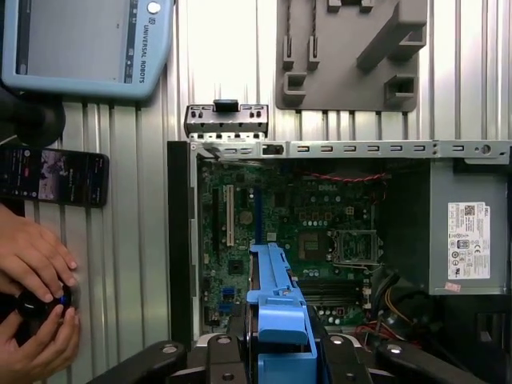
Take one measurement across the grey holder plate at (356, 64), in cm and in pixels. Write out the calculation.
Physical size: about 20.8 cm
Edges: (276, 53), (416, 56)
Apparent size = sqrt((416 - 276)^2 + (56 - 53)^2) = 140 px
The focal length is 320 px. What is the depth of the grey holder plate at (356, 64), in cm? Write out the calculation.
Depth = focal length * physical size / apparent size = 320 * 20.8 / 140 = 47.5 cm
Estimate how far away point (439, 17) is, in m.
0.467
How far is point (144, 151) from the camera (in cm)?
47.3
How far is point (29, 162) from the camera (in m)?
0.462
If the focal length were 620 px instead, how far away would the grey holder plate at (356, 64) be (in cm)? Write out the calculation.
Depth = focal length * physical size / apparent size = 620 * 20.8 / 140 = 92.1 cm
